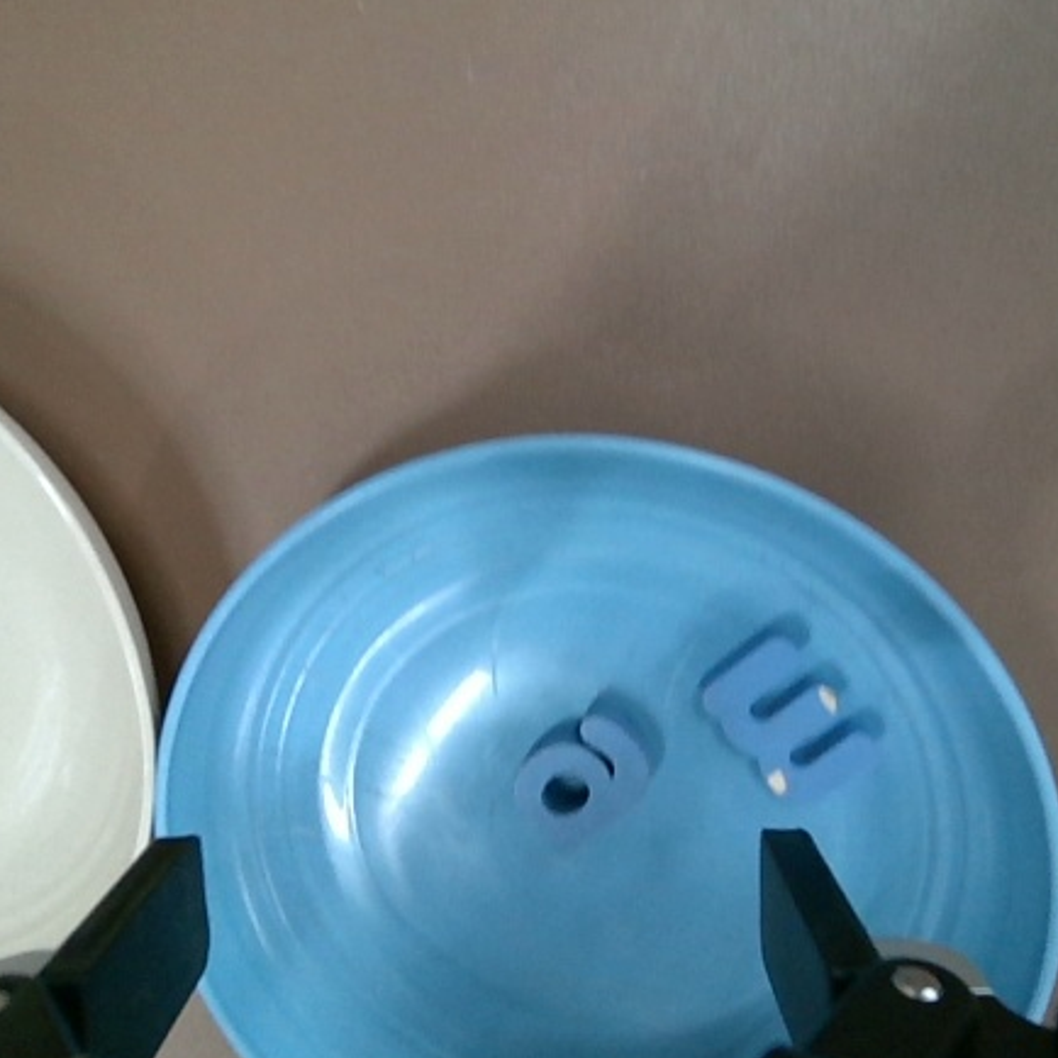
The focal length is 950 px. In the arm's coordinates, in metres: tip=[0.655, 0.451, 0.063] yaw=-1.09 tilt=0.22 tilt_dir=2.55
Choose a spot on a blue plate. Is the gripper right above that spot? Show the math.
Blue plate: at (493, 727)
Where the gripper would land: (544, 705)
Offset right in the image ≈ -0.012 m
Offset up in the image ≈ -0.007 m
Image right, in the arm's axes = (cos(yaw), sin(yaw)) = (cos(-1.09), sin(-1.09)) = (0.462, -0.887)
Image up, in the arm's axes = (-sin(yaw), cos(yaw)) = (0.887, 0.462)
Move = offset right × image right + offset up × image up = -0.012 × (0.462, -0.887) + (-0.007) × (0.887, 0.462) = (-0.012, 0.007) m
Goal = tip + move = (0.655, 0.451) + (-0.012, 0.007) = (0.643, 0.458) m
Length of the move = √((-0.012)² + 0.007²) = 0.014 m
Lined up (within 0.02 m)? 0.014 < 0.02, so yes
